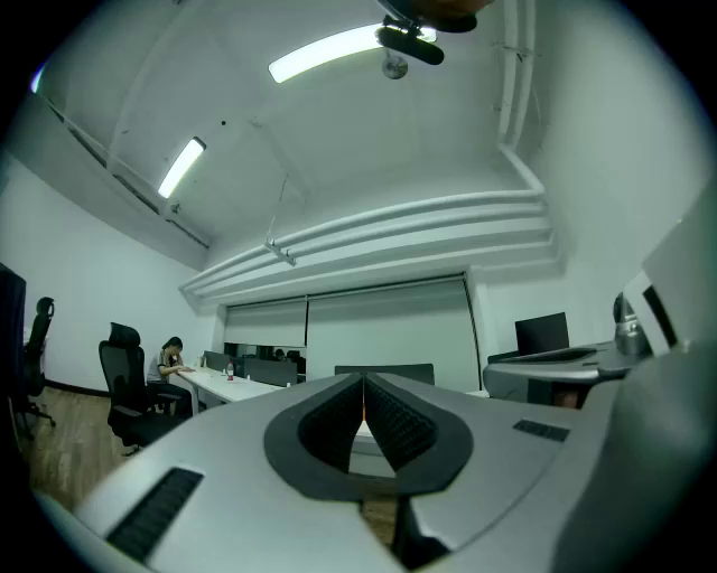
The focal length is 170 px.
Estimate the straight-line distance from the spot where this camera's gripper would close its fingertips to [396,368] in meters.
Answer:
1.343

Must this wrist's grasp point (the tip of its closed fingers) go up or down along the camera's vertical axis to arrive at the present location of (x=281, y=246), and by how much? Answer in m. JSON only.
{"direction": "up", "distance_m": 0.453}

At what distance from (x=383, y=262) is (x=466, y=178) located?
1.486 m

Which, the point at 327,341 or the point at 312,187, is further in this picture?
the point at 312,187

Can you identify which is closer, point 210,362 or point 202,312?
point 210,362

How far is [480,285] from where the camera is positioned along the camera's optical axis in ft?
4.309

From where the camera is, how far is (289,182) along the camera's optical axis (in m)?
1.924

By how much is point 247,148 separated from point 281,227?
3.955 feet

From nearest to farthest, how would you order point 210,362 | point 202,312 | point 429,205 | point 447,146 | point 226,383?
point 429,205, point 226,383, point 447,146, point 210,362, point 202,312

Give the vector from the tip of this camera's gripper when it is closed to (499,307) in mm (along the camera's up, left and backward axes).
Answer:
(-108, -1178, -1104)

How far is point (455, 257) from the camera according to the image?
146.5 centimetres

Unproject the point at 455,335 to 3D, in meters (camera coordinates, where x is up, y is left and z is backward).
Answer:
(-0.441, -0.892, -1.447)

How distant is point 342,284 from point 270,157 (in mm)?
1920

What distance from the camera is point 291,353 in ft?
7.012

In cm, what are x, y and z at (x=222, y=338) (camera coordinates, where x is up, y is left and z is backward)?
(-90.3, 247.1, -249.2)

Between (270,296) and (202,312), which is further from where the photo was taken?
(202,312)

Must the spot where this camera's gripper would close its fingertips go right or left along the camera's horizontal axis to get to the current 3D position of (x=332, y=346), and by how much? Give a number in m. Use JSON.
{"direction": "left", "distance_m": 0.320}

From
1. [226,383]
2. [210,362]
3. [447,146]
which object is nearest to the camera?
[226,383]

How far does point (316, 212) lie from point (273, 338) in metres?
1.837

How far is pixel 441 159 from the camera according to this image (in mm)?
1771

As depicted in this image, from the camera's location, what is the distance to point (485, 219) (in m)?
1.123

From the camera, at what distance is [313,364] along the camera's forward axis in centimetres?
181.8

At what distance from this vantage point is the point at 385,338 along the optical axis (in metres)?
1.656

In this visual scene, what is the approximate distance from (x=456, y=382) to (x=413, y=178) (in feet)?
7.598

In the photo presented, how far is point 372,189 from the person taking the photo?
2.007m

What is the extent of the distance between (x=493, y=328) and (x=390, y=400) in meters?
1.557

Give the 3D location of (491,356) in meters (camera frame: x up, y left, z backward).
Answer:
(-0.530, -1.014, -1.075)
